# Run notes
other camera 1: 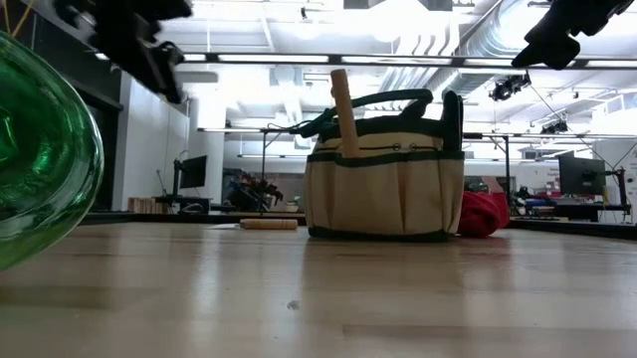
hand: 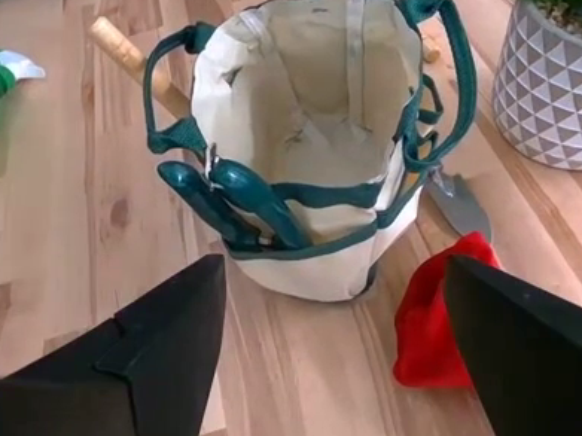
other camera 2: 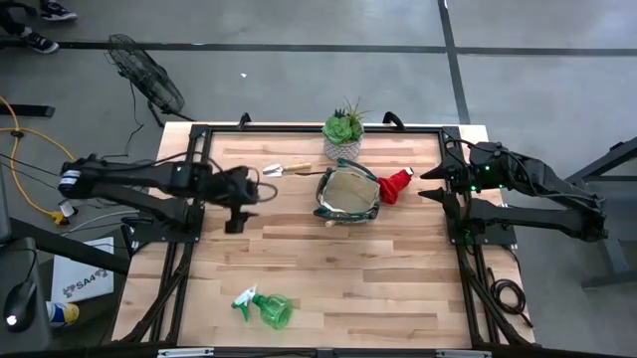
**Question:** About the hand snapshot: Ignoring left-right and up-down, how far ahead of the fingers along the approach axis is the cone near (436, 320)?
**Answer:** 143 mm

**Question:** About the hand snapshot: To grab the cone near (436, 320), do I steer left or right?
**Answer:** right

